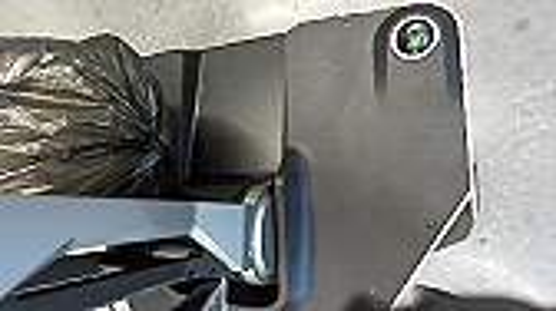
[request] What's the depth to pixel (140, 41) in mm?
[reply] 856
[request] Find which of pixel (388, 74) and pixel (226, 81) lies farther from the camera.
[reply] pixel (226, 81)
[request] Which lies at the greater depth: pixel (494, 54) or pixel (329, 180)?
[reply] pixel (494, 54)
